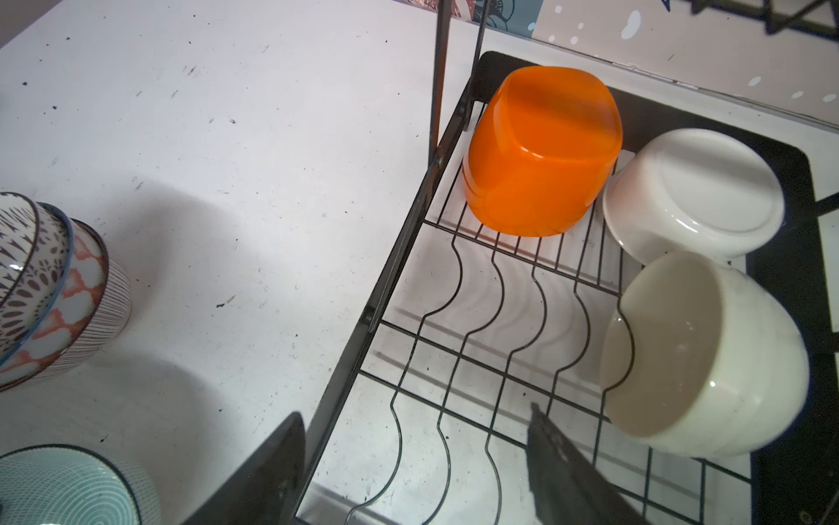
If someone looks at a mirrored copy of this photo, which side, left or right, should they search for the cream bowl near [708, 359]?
left
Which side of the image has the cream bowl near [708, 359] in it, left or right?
right
